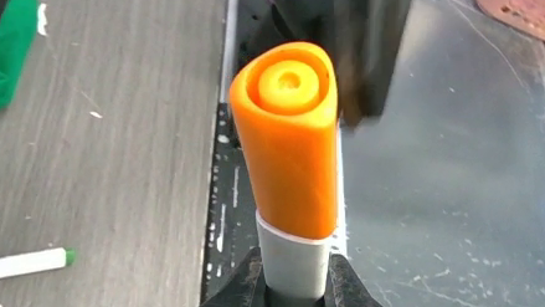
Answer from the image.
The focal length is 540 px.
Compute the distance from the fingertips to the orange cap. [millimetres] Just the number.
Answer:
96
